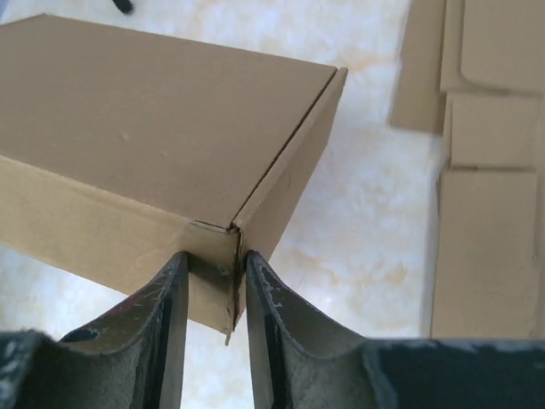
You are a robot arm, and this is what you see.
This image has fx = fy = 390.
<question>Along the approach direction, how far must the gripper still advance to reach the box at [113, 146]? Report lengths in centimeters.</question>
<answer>4.3 centimeters.</answer>
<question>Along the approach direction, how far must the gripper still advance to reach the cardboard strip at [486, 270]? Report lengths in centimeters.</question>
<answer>6.3 centimeters.</answer>
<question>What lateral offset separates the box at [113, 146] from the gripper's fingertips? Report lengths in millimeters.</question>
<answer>Left: 44 millimeters.</answer>
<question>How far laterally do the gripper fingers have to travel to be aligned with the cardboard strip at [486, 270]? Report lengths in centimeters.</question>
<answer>Right: 19.2 centimeters.</answer>
